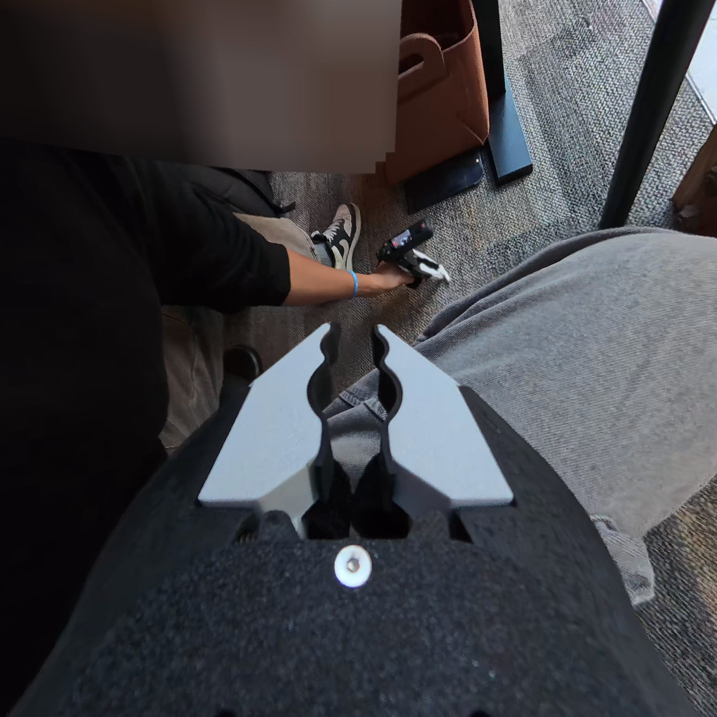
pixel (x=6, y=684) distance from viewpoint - 15 centimetres
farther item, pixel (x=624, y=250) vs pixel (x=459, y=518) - Pixel (x=624, y=250)
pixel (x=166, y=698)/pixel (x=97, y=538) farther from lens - Pixel (x=97, y=538)
